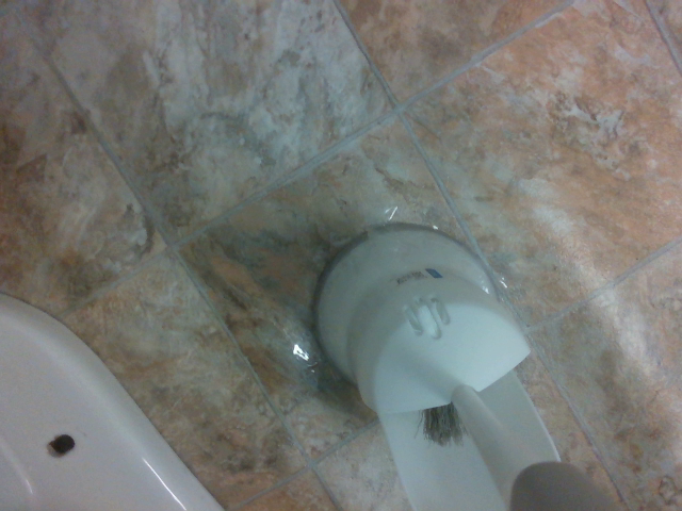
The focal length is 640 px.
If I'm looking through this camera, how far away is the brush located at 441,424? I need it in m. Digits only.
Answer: 0.392
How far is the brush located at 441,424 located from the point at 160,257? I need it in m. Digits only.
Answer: 0.236
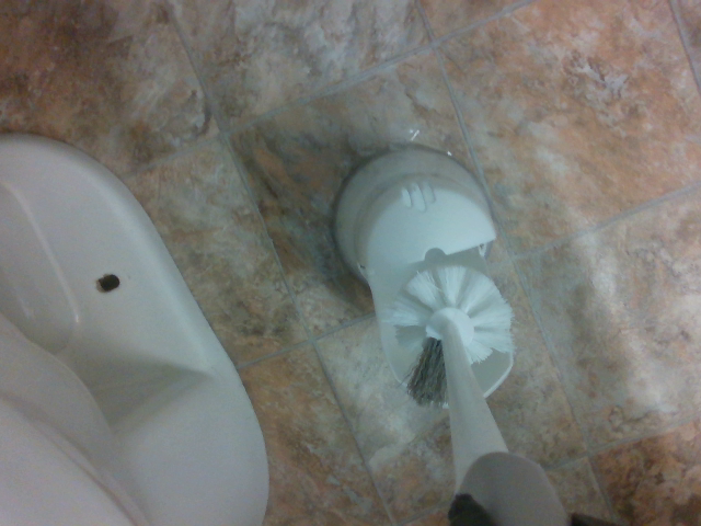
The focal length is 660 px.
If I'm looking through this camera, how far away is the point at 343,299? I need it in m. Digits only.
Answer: 0.598
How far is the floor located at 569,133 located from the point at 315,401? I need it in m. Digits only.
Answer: 0.327
